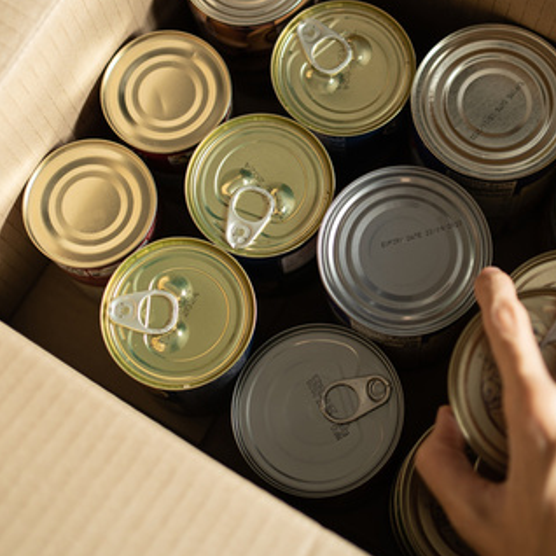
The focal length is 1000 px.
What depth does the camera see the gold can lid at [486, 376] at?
approximately 35.7 cm
